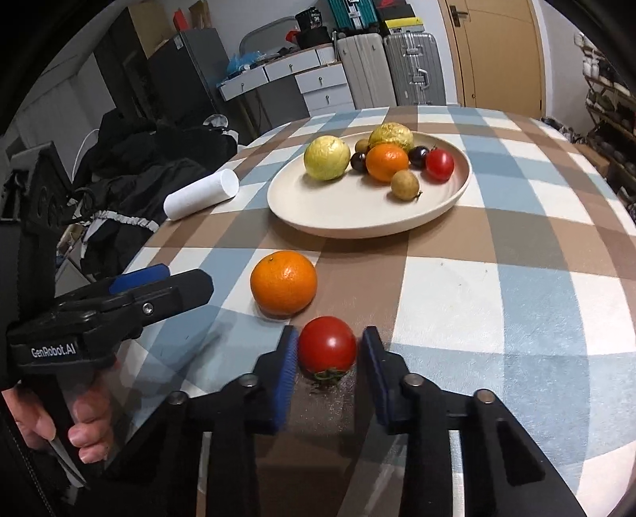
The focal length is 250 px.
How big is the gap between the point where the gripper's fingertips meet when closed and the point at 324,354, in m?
0.020

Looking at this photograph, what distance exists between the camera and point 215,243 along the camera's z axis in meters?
0.248

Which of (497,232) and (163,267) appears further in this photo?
(163,267)

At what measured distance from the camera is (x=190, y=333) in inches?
6.81

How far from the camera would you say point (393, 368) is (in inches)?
3.49

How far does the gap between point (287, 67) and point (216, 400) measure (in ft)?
6.258

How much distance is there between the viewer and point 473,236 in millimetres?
159

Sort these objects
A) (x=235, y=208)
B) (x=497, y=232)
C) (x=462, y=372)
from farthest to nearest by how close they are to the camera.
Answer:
1. (x=235, y=208)
2. (x=497, y=232)
3. (x=462, y=372)

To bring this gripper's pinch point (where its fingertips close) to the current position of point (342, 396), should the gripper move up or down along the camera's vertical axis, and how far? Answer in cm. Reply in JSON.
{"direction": "down", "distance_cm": 2.6}

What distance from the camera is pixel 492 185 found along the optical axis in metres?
0.191

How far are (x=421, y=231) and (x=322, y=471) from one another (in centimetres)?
17.2

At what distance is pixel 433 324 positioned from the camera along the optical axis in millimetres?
128

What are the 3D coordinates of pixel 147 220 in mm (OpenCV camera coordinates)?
(-508, -152, 528)

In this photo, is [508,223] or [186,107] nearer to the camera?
[508,223]

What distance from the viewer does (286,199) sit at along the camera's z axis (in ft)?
0.774

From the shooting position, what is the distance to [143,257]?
0.303 m

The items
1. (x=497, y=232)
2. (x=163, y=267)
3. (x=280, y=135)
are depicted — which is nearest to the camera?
(x=497, y=232)

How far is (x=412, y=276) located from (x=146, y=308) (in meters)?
0.151

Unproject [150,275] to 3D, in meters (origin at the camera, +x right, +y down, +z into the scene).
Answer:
(-0.158, 0.000, 0.172)

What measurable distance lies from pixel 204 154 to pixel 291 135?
0.371 metres

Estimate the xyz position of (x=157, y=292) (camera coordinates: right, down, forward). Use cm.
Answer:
(-7.9, 0.8, 9.1)

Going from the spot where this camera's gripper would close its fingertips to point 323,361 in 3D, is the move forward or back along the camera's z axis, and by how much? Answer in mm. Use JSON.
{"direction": "back", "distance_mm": 20}

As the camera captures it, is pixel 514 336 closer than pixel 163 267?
Yes

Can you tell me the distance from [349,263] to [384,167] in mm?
101

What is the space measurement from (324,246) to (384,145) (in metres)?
0.117

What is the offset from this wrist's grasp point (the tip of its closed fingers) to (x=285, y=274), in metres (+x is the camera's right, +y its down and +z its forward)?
(-0.027, -0.037, 0.009)

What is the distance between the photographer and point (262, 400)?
72 millimetres
